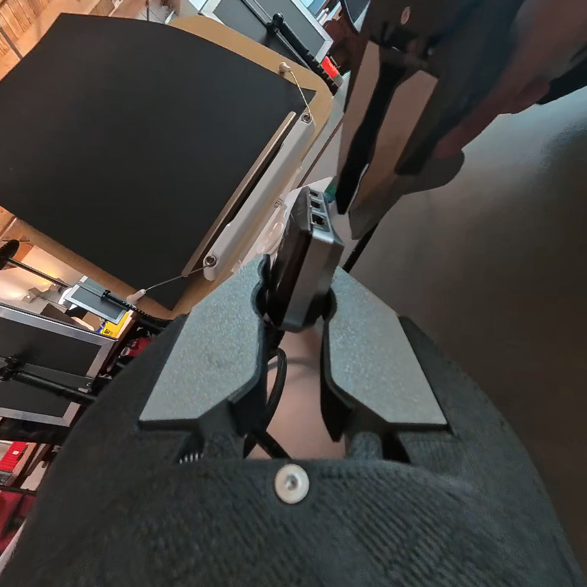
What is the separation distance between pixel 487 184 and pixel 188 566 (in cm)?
23.6

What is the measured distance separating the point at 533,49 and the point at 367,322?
5.28 inches

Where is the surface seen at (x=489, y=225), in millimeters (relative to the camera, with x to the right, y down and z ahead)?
(121, -42, 172)

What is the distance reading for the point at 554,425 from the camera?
10.8 cm

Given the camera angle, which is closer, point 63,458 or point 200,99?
point 63,458

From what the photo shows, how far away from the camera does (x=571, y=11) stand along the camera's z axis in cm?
10.3

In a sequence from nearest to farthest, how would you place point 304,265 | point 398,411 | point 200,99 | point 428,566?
point 428,566 < point 398,411 < point 304,265 < point 200,99

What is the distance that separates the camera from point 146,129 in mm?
316

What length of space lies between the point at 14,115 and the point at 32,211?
0.176 meters

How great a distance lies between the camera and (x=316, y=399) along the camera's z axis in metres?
0.209

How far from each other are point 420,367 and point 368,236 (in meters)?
0.204

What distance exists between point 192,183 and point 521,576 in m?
0.333

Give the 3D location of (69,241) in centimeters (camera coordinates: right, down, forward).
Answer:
(-22.8, -5.4, 29.0)

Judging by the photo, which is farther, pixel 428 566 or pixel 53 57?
pixel 53 57

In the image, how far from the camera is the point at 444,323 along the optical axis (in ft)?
0.532

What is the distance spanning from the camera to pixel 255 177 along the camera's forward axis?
29.6cm

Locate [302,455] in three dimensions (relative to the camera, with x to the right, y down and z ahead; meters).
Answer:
(0.006, 0.107, 0.192)

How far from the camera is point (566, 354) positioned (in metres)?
0.115

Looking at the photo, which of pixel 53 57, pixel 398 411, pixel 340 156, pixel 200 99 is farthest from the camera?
pixel 53 57

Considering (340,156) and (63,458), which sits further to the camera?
(340,156)

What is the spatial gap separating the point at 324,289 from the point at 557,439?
0.102m

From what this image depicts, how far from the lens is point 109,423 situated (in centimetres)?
6.4

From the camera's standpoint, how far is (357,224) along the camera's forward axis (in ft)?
0.613
